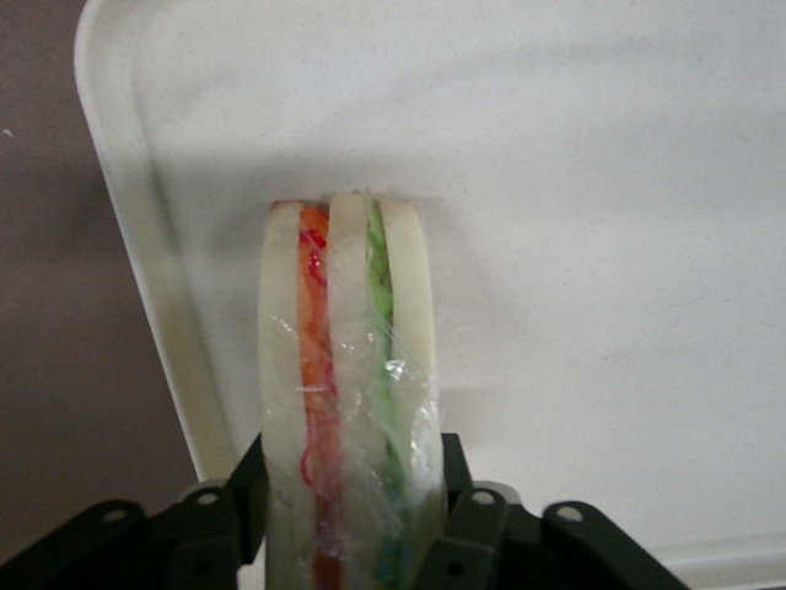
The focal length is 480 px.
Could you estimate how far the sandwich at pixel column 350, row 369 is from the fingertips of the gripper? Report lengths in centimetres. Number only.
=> 5.8
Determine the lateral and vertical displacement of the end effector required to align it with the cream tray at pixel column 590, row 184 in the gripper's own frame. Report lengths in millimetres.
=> 79 to the right and 91 up
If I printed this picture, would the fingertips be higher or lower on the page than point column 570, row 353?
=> lower
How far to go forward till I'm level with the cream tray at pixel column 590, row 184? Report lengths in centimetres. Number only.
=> 1.4
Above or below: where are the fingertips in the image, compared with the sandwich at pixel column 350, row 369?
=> below
